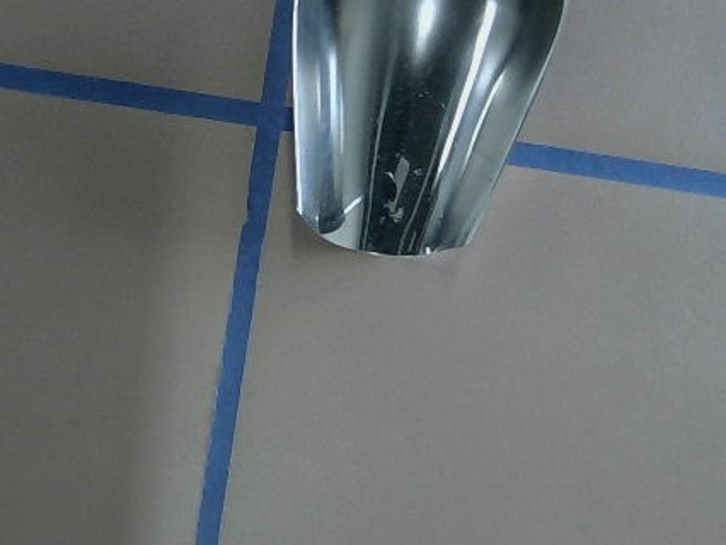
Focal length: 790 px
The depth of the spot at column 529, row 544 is 34.9 cm.
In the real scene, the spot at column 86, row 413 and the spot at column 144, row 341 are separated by 3.9 cm, point to point.
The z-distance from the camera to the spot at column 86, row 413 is 32.4 cm.
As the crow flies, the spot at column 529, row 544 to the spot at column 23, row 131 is 27.4 cm.
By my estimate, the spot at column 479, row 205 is 30.8 cm from the camera.
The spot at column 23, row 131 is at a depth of 30.9 cm.
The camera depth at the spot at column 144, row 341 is 32.3 cm.
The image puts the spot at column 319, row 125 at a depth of 29.8 cm.
